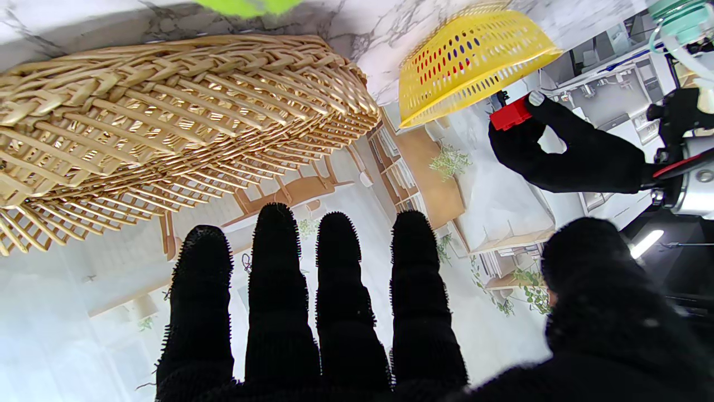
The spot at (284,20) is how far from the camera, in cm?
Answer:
20
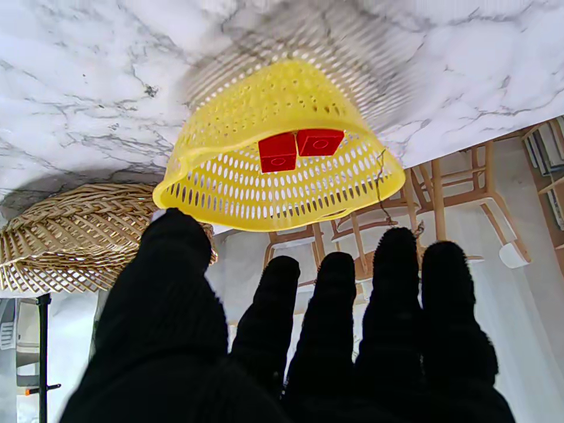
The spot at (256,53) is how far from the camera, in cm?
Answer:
21
